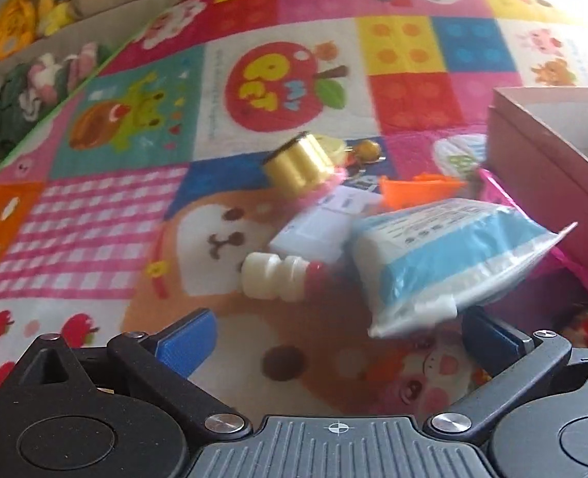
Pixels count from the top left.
Q: Say how far the point at [187, 122] is from the point at [105, 268].
A: 21.6 centimetres
B: 37.4 centimetres
C: 12.5 centimetres
A: A: 21.6 centimetres
Q: Say how far the point at [384, 124] is from the point at [263, 126].
A: 12.9 centimetres
B: 6.1 centimetres
C: 2.9 centimetres
A: A: 12.9 centimetres
Q: Say how far the point at [237, 283] is from the point at [77, 168].
A: 30.3 centimetres
B: 14.4 centimetres
C: 6.8 centimetres
D: 3.3 centimetres
A: A: 30.3 centimetres
